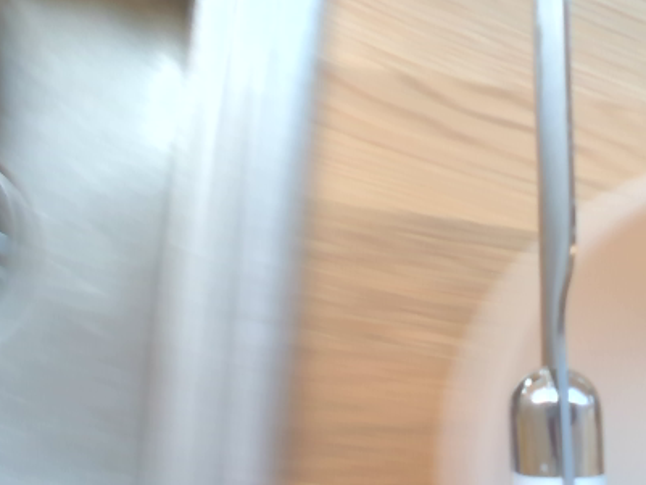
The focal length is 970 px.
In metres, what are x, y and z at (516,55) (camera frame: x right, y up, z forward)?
(0.072, 0.069, 0.359)

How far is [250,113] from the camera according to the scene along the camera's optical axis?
13.89 inches

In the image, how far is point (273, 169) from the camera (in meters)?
0.35

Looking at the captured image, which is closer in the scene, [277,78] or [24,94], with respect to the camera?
[277,78]

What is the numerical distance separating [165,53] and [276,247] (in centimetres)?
23.8

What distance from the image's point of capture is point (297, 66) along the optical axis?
14.02 inches

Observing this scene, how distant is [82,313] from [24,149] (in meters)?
0.10

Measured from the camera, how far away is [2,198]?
1.816ft

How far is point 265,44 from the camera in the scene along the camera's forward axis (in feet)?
1.16

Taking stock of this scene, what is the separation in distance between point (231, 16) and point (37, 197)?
240 millimetres

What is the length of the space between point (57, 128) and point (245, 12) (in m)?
0.23

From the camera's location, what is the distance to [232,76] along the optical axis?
0.35m

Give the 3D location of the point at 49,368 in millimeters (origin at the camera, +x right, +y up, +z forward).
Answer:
(-151, -69, 548)

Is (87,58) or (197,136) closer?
(197,136)

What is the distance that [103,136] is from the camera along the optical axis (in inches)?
21.79

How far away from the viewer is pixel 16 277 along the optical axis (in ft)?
1.81

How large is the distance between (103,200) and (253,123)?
0.737ft

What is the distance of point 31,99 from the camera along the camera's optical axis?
1.805 feet

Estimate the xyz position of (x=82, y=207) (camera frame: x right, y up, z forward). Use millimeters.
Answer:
(-135, 20, 554)

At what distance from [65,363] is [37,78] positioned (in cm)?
16.0
